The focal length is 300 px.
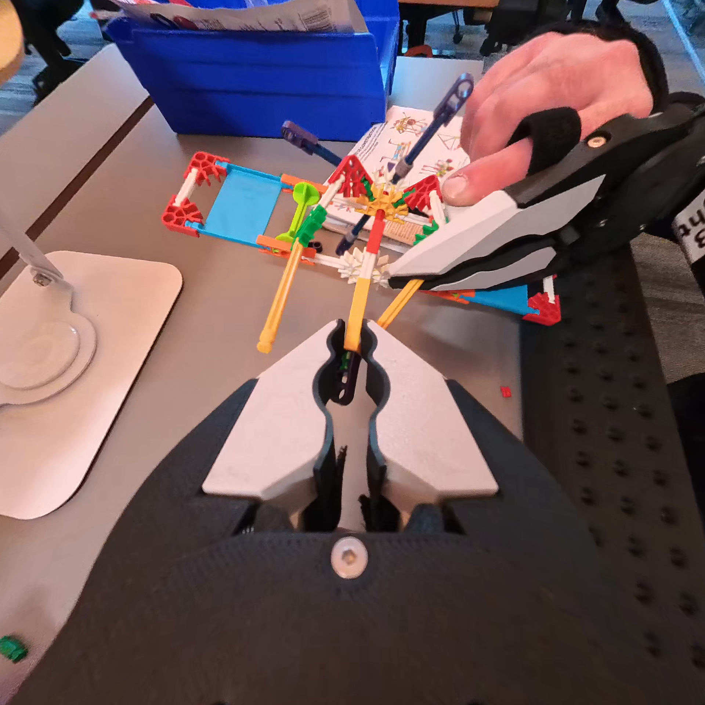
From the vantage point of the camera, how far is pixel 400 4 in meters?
1.114

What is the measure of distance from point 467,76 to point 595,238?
11.1 cm

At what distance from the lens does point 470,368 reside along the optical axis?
0.243 m

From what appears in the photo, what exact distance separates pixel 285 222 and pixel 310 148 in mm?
160

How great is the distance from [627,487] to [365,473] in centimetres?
16.3

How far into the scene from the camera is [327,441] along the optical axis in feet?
0.243

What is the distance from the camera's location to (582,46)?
0.473 feet

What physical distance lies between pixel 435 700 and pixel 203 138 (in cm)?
52.2

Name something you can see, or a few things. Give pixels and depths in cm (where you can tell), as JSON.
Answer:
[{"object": "blue bin", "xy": [259, 80], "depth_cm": 32.4}, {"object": "colourful rod-and-connector toy model", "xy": [305, 213]}, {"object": "white snowflake connector", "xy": [362, 267], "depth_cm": 14.5}, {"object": "grey table", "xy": [198, 305], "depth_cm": 27.7}, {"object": "printed booklet", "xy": [412, 137]}]

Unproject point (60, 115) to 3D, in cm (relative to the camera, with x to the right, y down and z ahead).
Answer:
(-41.8, -33.9, 42.3)

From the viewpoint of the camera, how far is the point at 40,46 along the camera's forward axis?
5.252 feet

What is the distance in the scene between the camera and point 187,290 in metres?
0.285

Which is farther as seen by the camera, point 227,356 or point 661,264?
point 661,264

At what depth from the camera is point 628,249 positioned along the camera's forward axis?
26.4 cm

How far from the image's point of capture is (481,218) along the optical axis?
13.8 cm

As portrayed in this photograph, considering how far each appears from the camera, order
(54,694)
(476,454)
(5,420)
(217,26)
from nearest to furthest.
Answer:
(54,694) → (476,454) → (5,420) → (217,26)

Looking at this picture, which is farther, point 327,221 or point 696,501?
point 327,221

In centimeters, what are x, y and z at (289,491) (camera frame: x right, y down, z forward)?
(-1.4, 3.1, 6.6)
